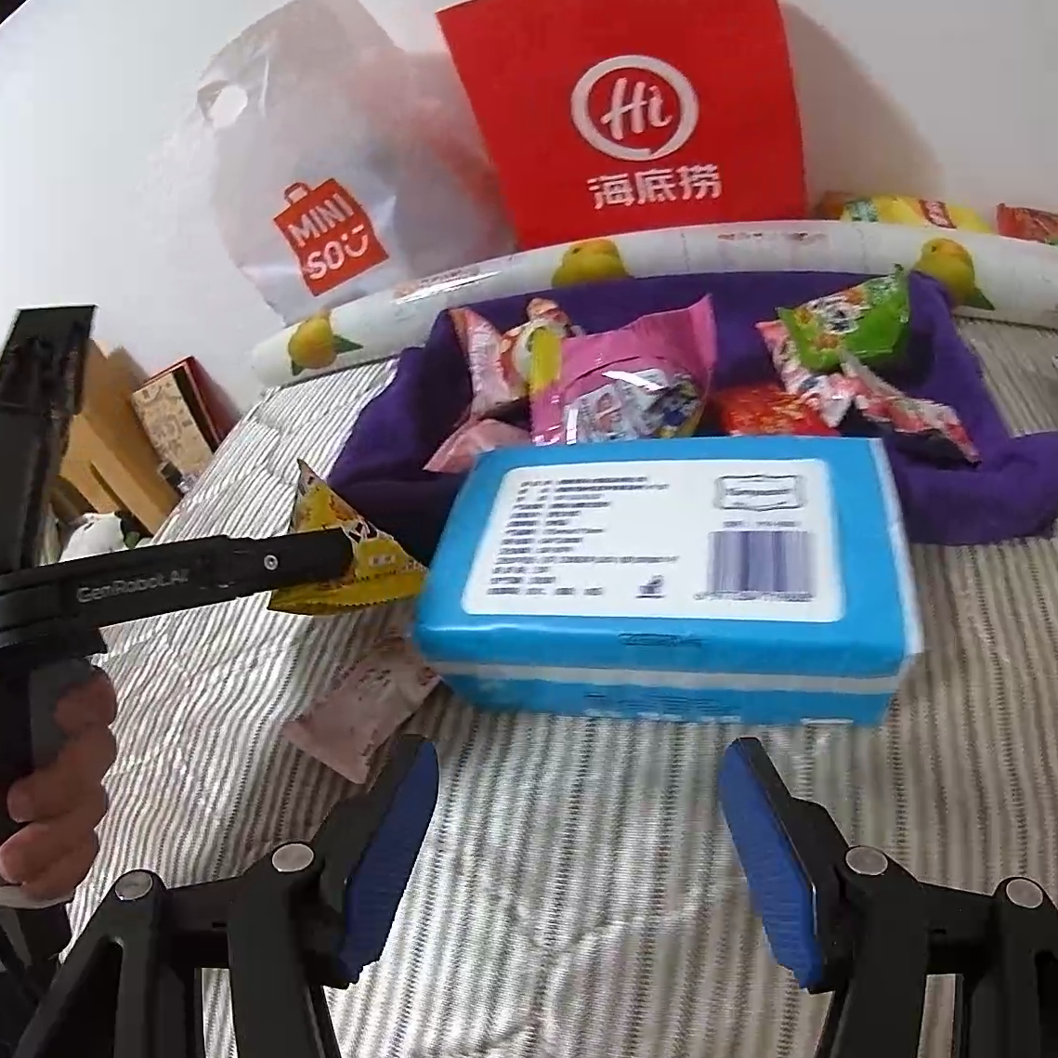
<question>Work out the camera-relative left/right, up/down and forward/back move that takes the yellow chip bag at (x=385, y=574) to the spot where the pink snack packet at (x=638, y=381) is.
[A] left by 10 cm, up by 8 cm, forward by 1 cm [B] left by 10 cm, down by 8 cm, forward by 1 cm [C] right by 10 cm, up by 8 cm, forward by 1 cm [D] right by 10 cm, down by 8 cm, forward by 1 cm</question>
<answer>[C]</answer>
<question>To get to the blue-and-white tissue pack, must the yellow chip bag at (x=385, y=574) move right or left in the picture?
[A] right [B] left</question>
<answer>[A]</answer>
<question>Which way in the image, up or down, should the robot move the pink snack packet to put it at the blue-and-white tissue pack?
[A] up [B] down</question>
<answer>[B]</answer>
<question>Is a gripper opening of 6 cm too small to fit around the blue-and-white tissue pack?
[A] Yes [B] No</question>
<answer>[A]</answer>
